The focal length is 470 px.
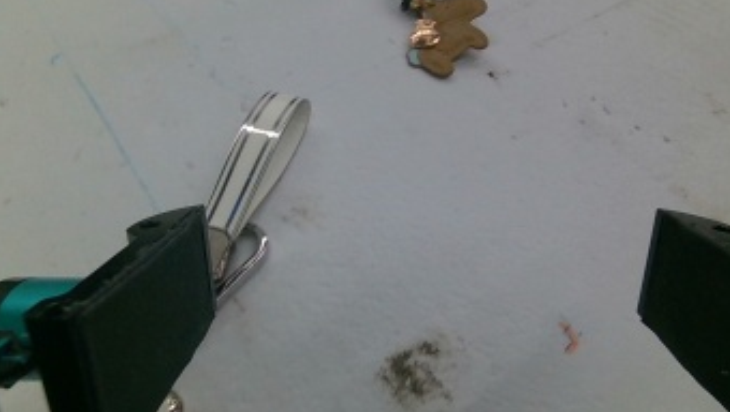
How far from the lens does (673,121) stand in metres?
0.22

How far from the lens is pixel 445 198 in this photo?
19.1 centimetres

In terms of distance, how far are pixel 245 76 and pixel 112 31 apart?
0.267 feet

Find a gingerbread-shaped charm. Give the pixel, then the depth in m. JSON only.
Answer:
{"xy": [445, 33], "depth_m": 0.244}

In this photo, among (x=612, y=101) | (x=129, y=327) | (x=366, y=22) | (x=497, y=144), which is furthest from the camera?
(x=366, y=22)

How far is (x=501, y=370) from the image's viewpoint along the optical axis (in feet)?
0.50

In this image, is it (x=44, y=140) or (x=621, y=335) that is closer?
(x=621, y=335)

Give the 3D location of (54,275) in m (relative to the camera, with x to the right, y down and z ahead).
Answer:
(-0.109, 0.025, 0.167)

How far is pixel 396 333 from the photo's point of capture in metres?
0.16

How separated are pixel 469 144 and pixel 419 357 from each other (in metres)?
0.10

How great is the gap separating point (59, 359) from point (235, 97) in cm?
17.8

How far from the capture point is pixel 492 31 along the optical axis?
0.26 meters

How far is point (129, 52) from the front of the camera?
23.8cm

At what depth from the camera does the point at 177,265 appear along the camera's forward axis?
0.08 metres

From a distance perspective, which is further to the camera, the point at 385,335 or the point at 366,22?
the point at 366,22

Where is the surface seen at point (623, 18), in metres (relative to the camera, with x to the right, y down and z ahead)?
(0.157, -0.114, 0.274)

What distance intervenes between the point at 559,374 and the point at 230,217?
12.3cm

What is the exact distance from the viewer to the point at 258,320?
0.16m
